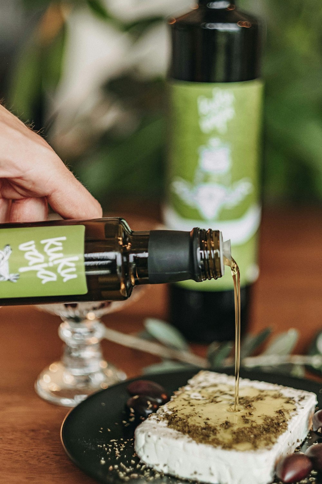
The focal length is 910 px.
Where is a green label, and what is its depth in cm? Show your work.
Position in the image: (216, 168)
Edges: (210, 84), (225, 287)
Span in pixels = √((225 − 210)² + (287 − 84)²) = 204 px
Real span ≈ 13.8 cm
Distance = focal length × real span ÷ span in pixels = 910 × 13.8 ÷ 204 = 61.6 cm
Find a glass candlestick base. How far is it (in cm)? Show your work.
Position in the image: (78, 356)
Edges: (67, 406), (89, 302)
Span in pixels = √((89 − 67)² + (406 − 302)²) = 106 px
Real span ≈ 7.0 cm
Distance = focal length × real span ÷ span in pixels = 910 × 7.0 ÷ 106 = 60.1 cm
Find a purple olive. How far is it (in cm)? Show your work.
Position in the image: (148, 390)
Edges: (128, 385), (168, 397)
Span in pixels = √((168 − 128)² + (397 − 385)²) = 42 px
Real span ≈ 2.4 cm
Distance = focal length × real span ÷ span in pixels = 910 × 2.4 ÷ 42 = 52.0 cm
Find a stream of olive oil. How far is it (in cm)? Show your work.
Position in the image: (237, 327)
Edges: (232, 259), (237, 410)
Span in pixels = √((237 − 232)² + (410 − 259)²) = 151 px
Real span ≈ 8.5 cm
Distance = focal length × real span ÷ span in pixels = 910 × 8.5 ÷ 151 = 51.2 cm
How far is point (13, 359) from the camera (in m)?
0.63
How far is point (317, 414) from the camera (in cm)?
50.6
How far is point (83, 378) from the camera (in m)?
0.60
